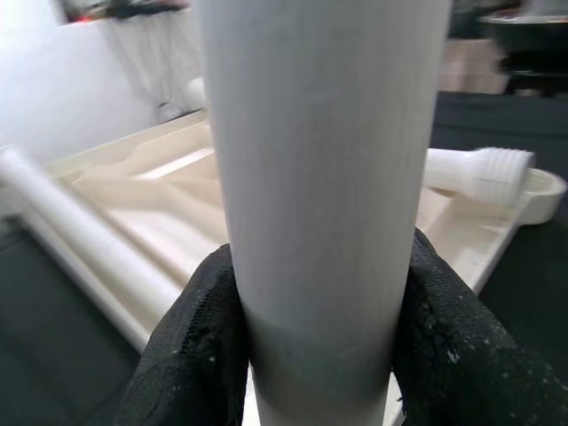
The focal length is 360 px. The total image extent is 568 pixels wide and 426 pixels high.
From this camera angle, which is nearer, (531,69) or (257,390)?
(257,390)

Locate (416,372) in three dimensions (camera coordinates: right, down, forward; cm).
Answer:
(2.4, 2.9, 6.4)

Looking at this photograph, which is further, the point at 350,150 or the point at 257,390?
the point at 257,390

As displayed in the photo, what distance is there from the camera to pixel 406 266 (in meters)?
0.063

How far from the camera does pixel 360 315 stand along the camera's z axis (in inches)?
2.39

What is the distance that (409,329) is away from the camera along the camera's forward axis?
67 mm

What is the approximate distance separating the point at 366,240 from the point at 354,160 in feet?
0.041

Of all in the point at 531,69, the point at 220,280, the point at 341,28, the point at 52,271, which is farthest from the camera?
the point at 531,69

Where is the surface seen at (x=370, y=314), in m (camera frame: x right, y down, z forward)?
(0.015, 0.018, 0.061)

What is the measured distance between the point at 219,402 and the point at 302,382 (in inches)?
0.63

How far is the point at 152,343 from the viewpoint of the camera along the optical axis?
0.200ft

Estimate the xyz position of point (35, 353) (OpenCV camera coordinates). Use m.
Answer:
(-0.166, 0.096, 0.240)

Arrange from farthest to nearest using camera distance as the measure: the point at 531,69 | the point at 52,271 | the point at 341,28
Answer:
the point at 531,69
the point at 52,271
the point at 341,28

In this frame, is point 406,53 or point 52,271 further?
point 52,271

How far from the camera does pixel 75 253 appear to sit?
0.289m

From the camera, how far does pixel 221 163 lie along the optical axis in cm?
5.9

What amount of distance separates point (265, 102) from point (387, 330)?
46 millimetres

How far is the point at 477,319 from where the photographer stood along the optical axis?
59 mm

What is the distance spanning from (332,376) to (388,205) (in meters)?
0.034

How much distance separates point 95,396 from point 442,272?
0.741ft

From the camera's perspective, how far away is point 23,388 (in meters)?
0.221

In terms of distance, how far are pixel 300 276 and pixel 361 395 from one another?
3.2 cm

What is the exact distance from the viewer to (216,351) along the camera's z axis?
6.0 centimetres
